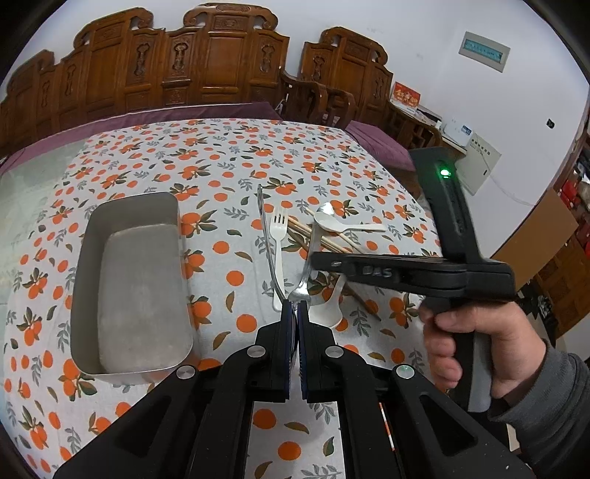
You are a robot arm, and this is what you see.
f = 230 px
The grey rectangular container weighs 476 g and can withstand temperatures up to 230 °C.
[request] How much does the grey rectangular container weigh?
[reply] The grey rectangular container weighs 476 g.
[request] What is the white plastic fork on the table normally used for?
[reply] Picking up and eating food
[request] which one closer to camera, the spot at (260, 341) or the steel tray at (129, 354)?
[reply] the spot at (260, 341)
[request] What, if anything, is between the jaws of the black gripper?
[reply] A thin metal utensil is between the gripper's jaws.
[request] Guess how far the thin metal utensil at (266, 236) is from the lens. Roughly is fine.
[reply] about 0.30 m
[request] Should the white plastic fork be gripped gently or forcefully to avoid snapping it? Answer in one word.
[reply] Gently
